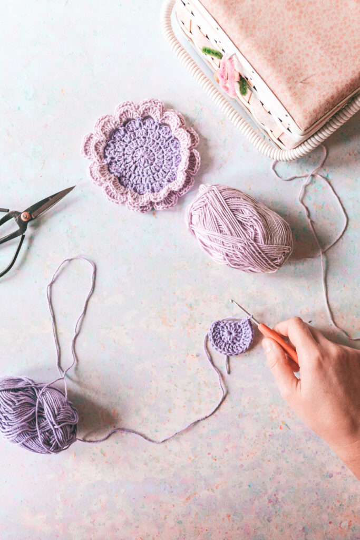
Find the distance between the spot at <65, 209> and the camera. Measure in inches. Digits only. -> 23.2
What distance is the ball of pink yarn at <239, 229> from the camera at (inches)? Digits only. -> 21.0
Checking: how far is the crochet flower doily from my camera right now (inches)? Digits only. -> 22.6
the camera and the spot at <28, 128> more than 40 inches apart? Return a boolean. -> false
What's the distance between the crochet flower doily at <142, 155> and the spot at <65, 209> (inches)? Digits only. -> 4.1
